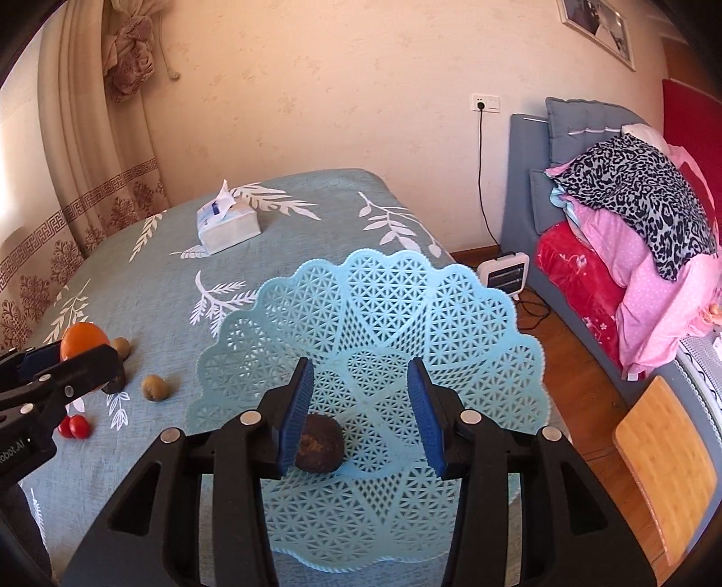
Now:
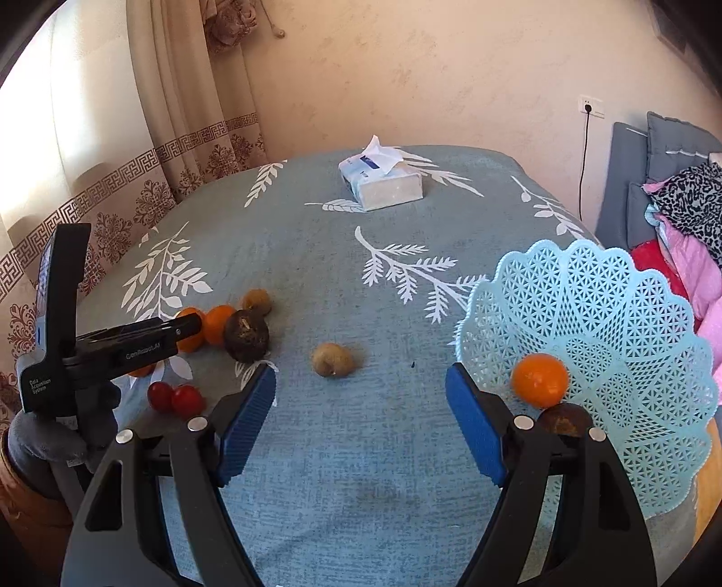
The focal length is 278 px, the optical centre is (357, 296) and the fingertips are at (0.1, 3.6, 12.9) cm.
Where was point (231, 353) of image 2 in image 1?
[101, 388]
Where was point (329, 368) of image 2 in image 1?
[149, 394]
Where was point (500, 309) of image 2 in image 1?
[264, 331]
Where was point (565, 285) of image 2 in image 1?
[347, 298]
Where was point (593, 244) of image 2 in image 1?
[375, 252]
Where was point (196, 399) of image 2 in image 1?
[83, 425]
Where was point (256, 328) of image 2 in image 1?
[113, 366]
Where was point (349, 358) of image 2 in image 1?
[161, 385]
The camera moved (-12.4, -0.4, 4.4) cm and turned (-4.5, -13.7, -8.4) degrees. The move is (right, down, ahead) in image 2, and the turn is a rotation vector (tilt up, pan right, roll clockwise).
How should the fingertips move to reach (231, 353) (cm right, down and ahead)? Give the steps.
In image 1: (101, 388)
Lens distortion: too large to triangulate
Depth ≈ 20.6 cm
Right of the camera ≈ -10.2 cm
Down from the camera ≈ 4.6 cm
From the fingertips = (right, down, depth) - fingertips = (-10.2, 4.6, 20.6) - (0.1, 3.6, 12.9) = (-10.3, 1.0, 7.7) cm
Is that point where the fingertips would close? no
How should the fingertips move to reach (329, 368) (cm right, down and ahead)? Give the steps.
In image 1: (149, 394)
Lens distortion: too large to triangulate
Depth ≈ 18.4 cm
Right of the camera = (x - centre x) * depth / focal length = (329 - 357) * 18.4 / 278 = -1.9 cm
Down from the camera = (y - centre y) * depth / focal length = (368 - 296) * 18.4 / 278 = 4.8 cm
From the fingertips = (right, down, depth) - fingertips = (-1.9, 4.8, 18.4) - (0.1, 3.6, 12.9) = (-2.0, 1.2, 5.5) cm
Is that point where the fingertips would close? no
